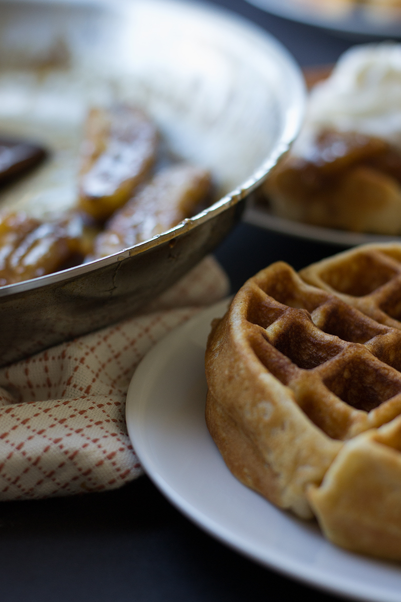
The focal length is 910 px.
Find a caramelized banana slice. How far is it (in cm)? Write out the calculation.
Position in the image: (156, 208)
Opposite edges: (94, 252), (207, 172)
Size in pixels = √((207 − 94)² + (252 − 172)²) = 138 px
Physical size ≈ 7.0 cm
Distance from the camera = focal length × physical size / size in pixels = 910 × 7.0 / 138 = 46.2 cm
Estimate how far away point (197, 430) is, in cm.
35.2
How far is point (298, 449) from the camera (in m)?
0.31
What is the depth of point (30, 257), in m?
0.42
